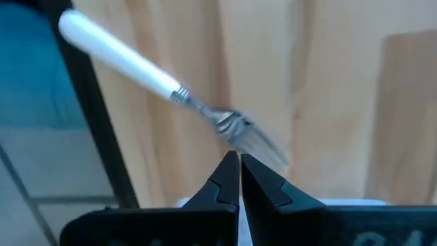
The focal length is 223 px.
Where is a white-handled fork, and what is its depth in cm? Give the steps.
Pixel: (129, 58)
Edge pixels: (60, 17), (287, 161)
Size in pixels = √((287 − 60)² + (161 − 17)²) = 269 px
Real size ≈ 17.3 cm
Depth = focal length × real size ÷ size in pixels = 223 × 17.3 ÷ 269 = 14.3 cm
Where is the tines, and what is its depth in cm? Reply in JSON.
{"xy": [247, 136], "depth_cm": 15.3}
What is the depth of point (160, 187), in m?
0.184
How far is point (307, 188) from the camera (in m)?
0.162
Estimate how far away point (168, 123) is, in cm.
15.9
